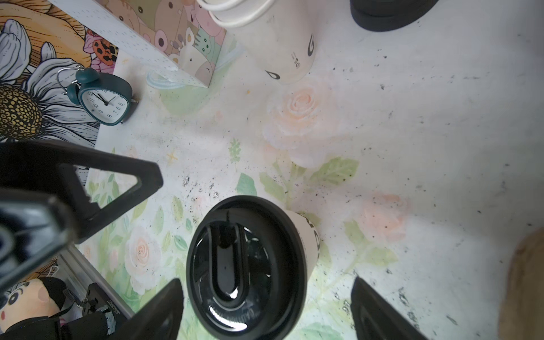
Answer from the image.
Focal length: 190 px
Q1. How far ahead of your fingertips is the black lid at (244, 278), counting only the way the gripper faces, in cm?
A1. 1.4 cm

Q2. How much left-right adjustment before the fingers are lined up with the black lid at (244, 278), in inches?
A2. left 0.5 in

